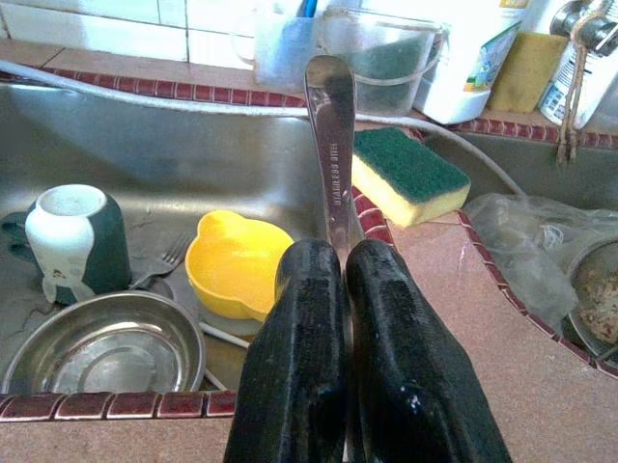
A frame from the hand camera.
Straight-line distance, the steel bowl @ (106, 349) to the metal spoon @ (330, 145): 31.5 centimeters.
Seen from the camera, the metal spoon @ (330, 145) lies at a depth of 12.4 centimeters.
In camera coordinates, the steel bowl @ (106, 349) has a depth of 34.2 centimeters.
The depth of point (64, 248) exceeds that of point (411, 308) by 26.4 centimeters.
